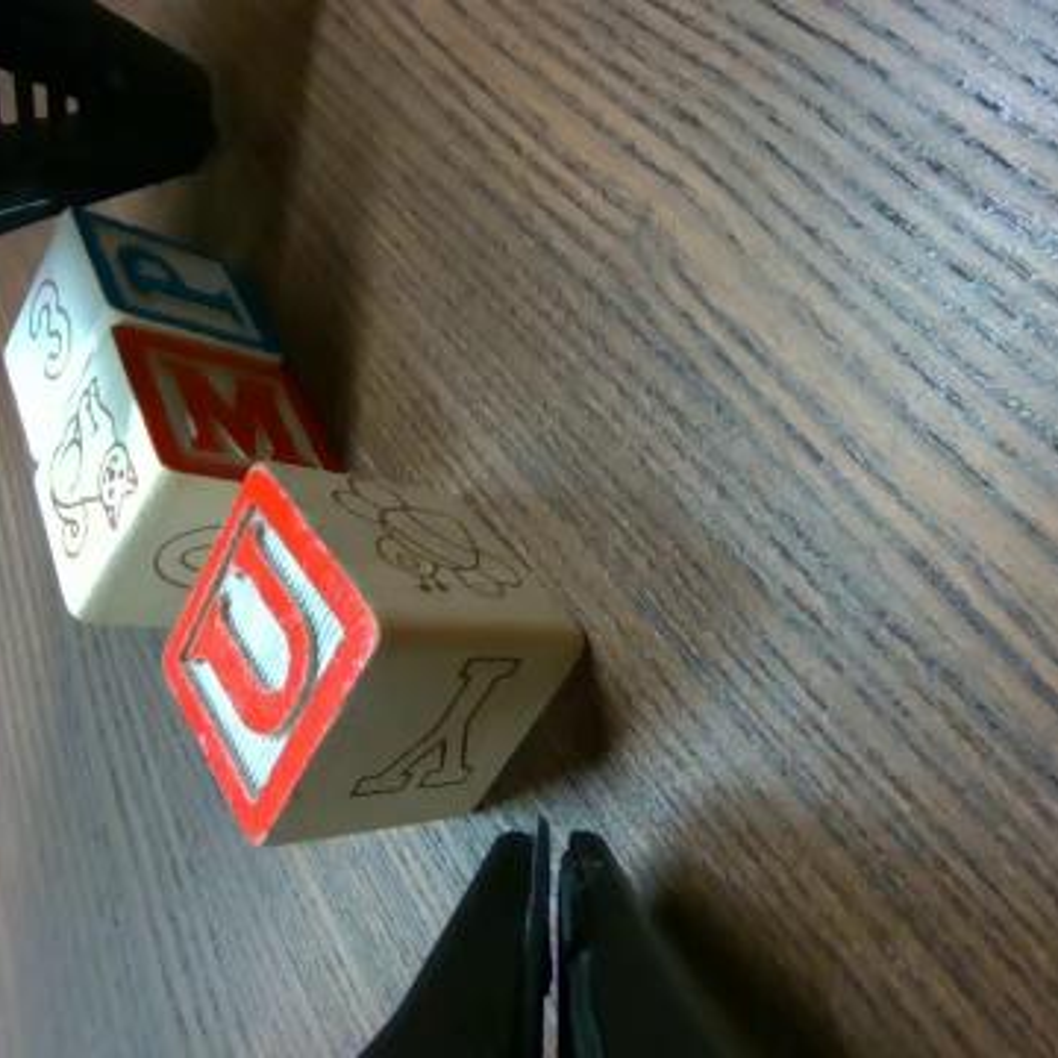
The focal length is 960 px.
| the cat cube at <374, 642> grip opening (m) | 0.040 |
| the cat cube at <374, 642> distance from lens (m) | 0.087 |
